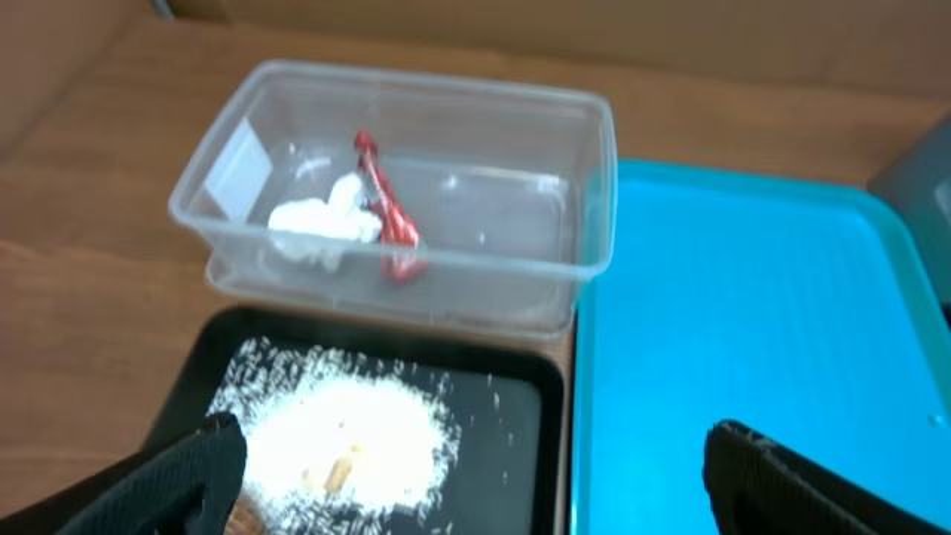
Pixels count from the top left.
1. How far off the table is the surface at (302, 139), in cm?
2.2 centimeters
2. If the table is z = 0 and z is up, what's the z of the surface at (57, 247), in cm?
0.0 centimeters
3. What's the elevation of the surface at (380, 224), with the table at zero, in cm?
3.8 centimeters
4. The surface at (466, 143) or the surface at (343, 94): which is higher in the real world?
the surface at (343, 94)
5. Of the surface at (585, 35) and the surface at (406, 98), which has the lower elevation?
the surface at (585, 35)
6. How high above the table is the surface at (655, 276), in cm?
0.0 centimeters
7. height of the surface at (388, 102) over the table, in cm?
8.0 centimeters
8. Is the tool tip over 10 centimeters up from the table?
yes
